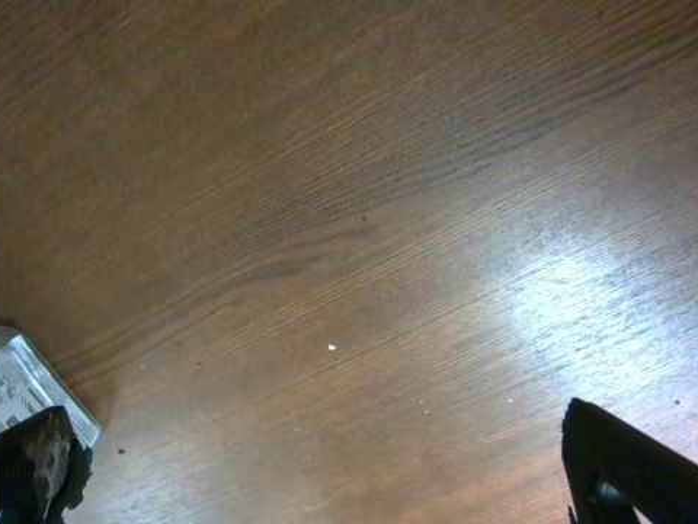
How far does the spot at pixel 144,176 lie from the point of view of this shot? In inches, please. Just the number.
10.6
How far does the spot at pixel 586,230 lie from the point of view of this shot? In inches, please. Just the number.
11.9
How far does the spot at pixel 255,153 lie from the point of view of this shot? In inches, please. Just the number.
10.6
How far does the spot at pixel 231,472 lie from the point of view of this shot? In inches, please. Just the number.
13.9
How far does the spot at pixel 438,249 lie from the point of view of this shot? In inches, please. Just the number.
11.8
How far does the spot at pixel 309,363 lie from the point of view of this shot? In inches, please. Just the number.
12.7
